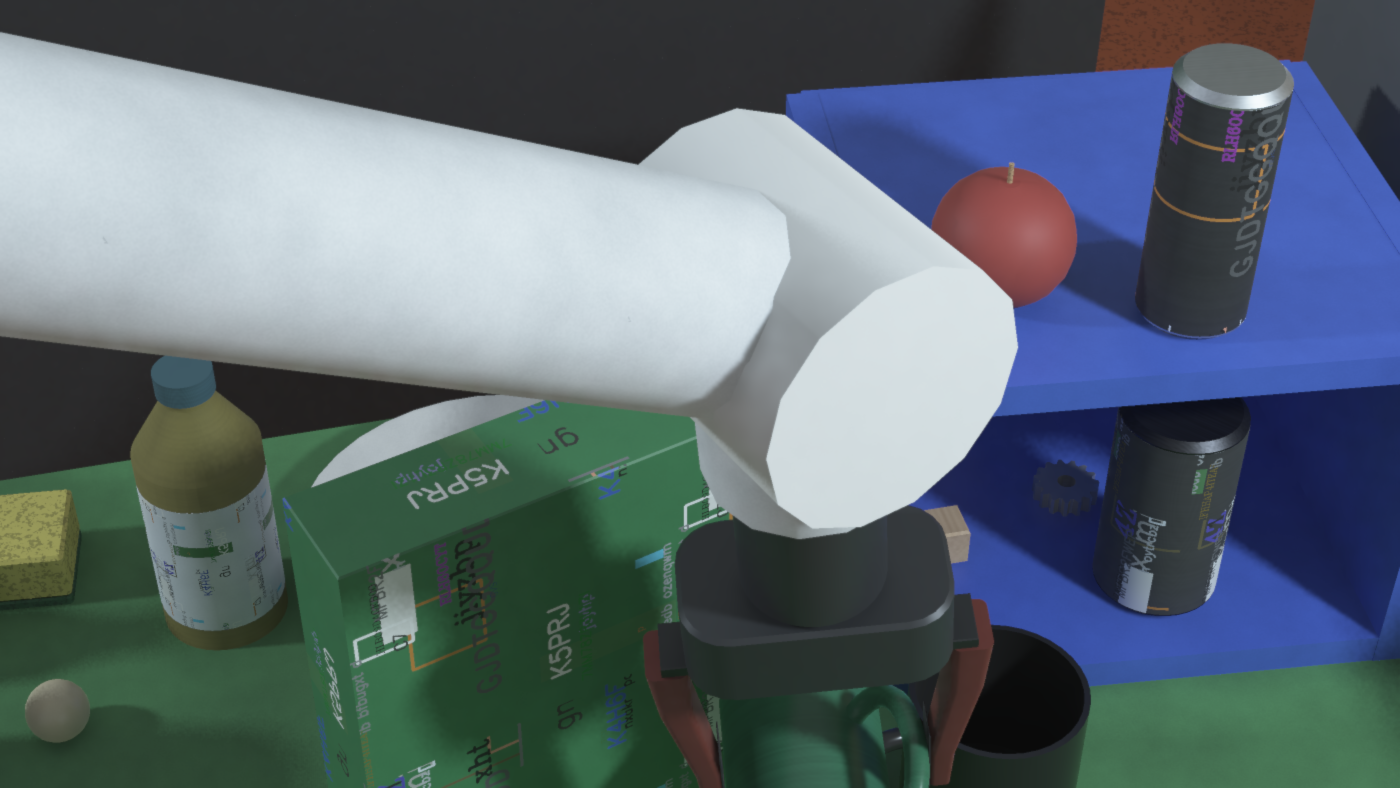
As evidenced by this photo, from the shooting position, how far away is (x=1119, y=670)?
44.32 inches

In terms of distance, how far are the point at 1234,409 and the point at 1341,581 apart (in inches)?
5.70

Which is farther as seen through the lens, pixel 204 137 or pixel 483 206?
pixel 483 206

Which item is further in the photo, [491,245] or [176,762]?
[176,762]

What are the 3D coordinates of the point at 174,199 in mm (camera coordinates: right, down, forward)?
(-126, -47, 518)

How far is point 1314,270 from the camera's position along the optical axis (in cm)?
106.3

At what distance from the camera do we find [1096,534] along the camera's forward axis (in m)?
1.196

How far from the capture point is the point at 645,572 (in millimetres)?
909

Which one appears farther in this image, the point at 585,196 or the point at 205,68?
the point at 205,68

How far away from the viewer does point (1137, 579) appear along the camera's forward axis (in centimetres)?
113.0

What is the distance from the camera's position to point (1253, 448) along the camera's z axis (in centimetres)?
125.3

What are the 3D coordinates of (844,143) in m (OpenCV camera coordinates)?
(0.077, -0.134, 1.150)

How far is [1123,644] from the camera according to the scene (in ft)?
3.709

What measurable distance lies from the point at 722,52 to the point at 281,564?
59.8 centimetres

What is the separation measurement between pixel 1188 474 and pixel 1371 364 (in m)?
0.111

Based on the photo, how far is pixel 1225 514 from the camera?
1.110 metres

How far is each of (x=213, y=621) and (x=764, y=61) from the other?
0.664 meters

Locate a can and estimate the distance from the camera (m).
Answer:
(1169,502), 1.091 m
